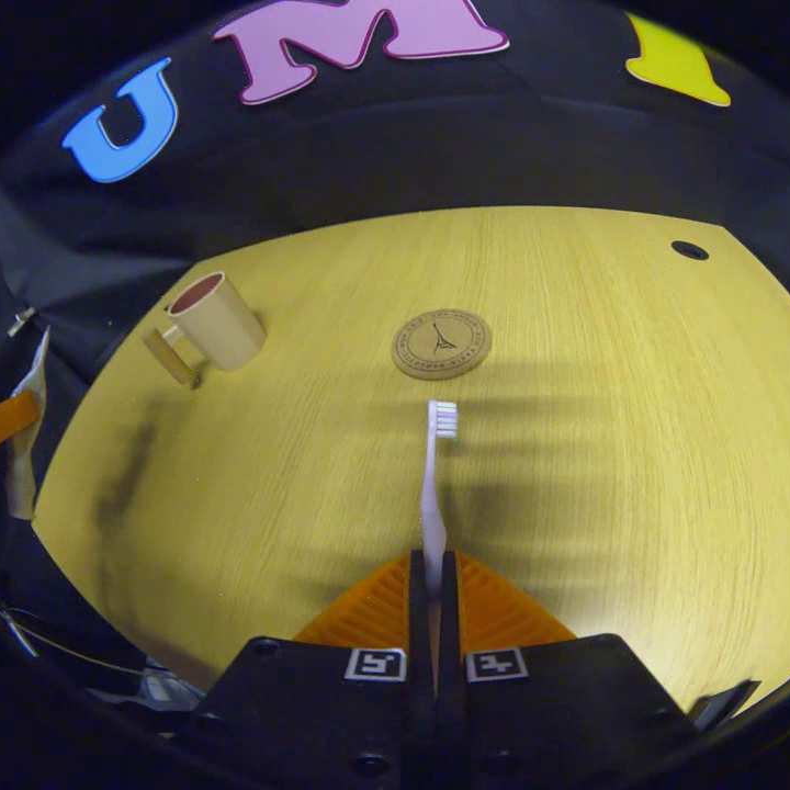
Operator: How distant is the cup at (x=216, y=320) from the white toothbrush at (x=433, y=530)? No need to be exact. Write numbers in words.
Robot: thirty-two centimetres
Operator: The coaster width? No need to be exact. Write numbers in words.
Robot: nine centimetres
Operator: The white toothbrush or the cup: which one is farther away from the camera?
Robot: the cup
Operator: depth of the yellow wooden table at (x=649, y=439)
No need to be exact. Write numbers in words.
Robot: twenty-three centimetres
